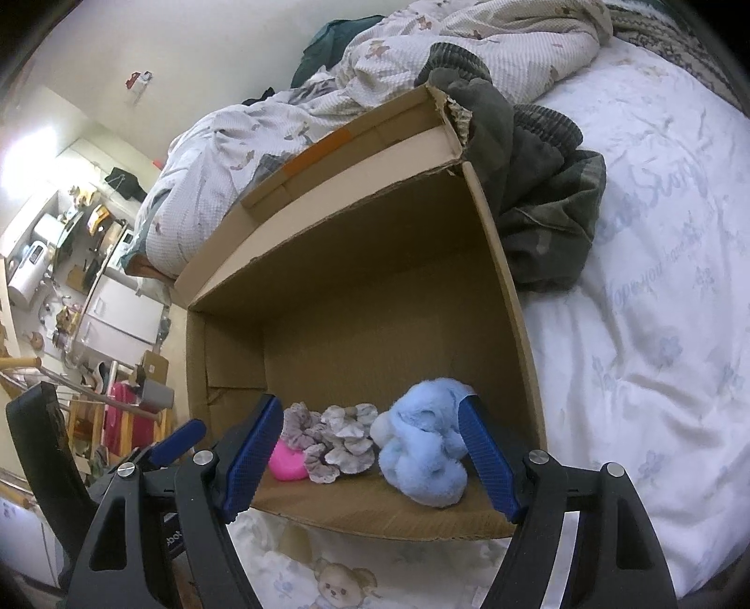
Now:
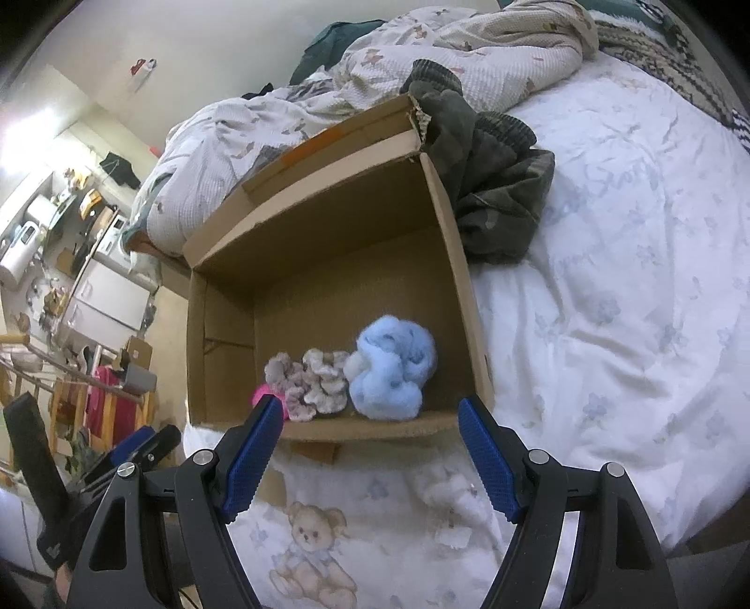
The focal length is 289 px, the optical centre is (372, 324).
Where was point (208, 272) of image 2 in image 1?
[206, 310]
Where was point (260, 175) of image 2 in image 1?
[261, 188]
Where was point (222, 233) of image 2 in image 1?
[221, 261]
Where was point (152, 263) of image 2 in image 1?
[158, 283]
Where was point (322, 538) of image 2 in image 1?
[351, 596]
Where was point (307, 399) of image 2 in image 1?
[329, 459]
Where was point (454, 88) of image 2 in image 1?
[483, 76]
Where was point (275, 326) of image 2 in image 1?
[288, 367]
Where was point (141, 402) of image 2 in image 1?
[159, 419]
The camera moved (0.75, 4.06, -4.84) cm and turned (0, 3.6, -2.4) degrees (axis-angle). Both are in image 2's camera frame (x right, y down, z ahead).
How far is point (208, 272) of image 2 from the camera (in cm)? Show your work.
Same point in image 1: (206, 310)
Lens distortion: too large to triangulate
Depth ≈ 30.2 cm
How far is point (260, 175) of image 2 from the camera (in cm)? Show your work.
Same point in image 1: (261, 188)
Lens distortion: too large to triangulate
Depth ≈ 37.5 cm
